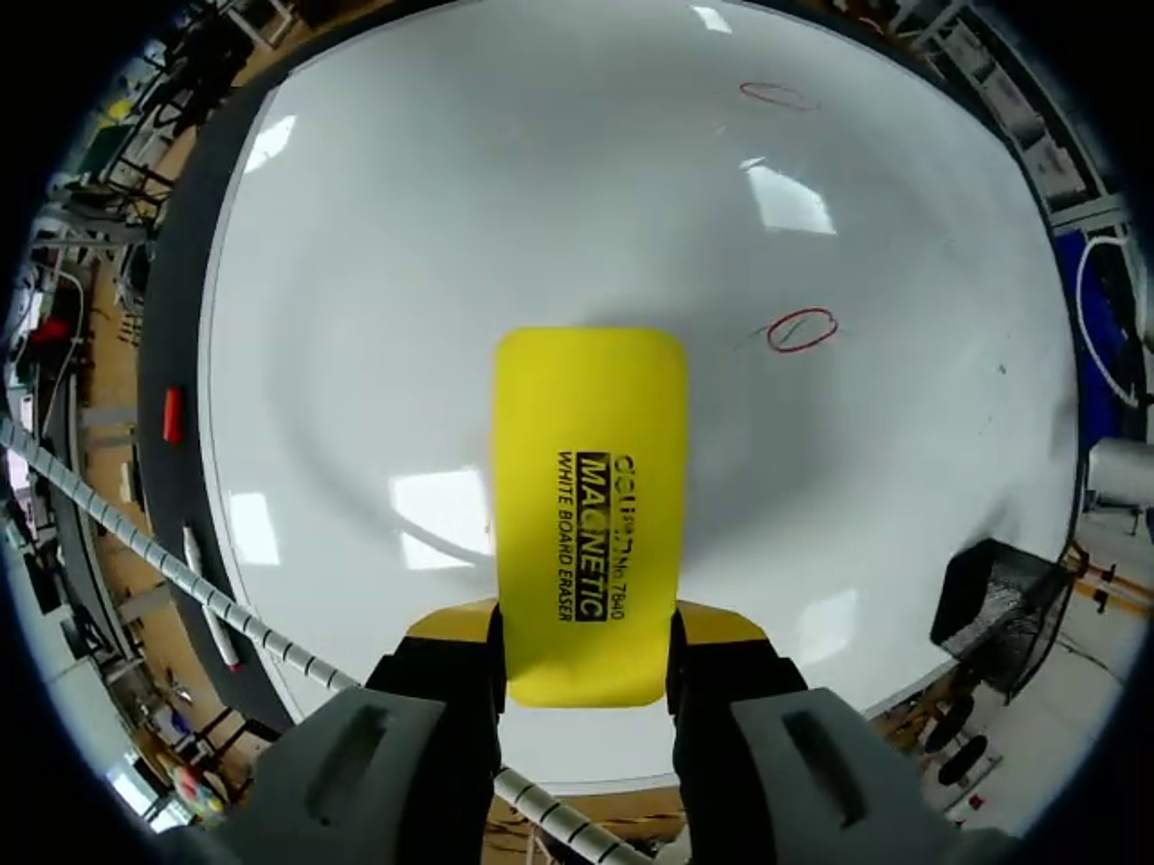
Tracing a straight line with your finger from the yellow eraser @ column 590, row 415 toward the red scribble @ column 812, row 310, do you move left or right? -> Right.
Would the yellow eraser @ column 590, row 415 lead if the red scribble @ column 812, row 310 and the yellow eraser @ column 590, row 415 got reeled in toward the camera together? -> Yes.
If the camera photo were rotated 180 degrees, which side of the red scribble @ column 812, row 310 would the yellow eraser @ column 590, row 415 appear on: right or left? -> Right.
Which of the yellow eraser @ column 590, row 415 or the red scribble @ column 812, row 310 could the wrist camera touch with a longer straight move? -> The red scribble.
